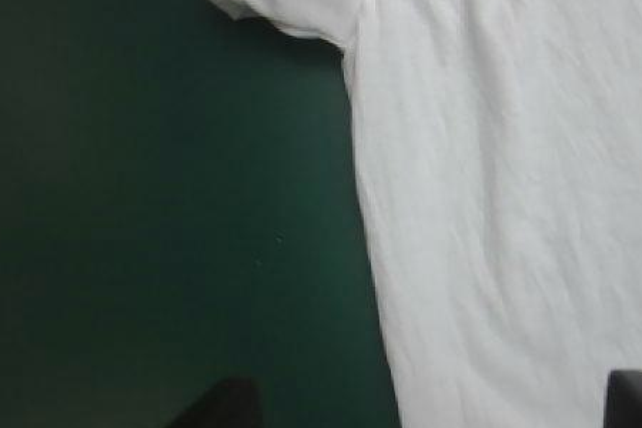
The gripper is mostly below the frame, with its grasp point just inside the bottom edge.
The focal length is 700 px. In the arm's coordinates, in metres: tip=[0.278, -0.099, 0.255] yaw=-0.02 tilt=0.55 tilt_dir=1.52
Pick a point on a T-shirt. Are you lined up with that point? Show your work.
T-shirt: pixel (622, 131)
Where the gripper would land: (426, 394)
Gap right in the image ~ 0.090 m
Gap up in the image ~ 0.113 m
Image right, in the arm's axes = (cos(yaw), sin(yaw)) = (cos(-0.02), sin(-0.02)) = (1.000, -0.020)
Image up, in the arm's axes = (-sin(yaw), cos(yaw)) = (0.020, 1.000)
Move = gap right * image right + gap up * image up = 0.090 * (1.000, -0.020) + 0.113 * (0.020, 1.000) = (0.092, 0.111) m
Target = tip + move = (0.278, -0.099) + (0.092, 0.111) = (0.370, 0.012) m
Length of the move = sqrt(0.092**2 + 0.111**2) = 0.144 m
Lined up (within 0.02 m)? 0.144 >= 0.02, so no
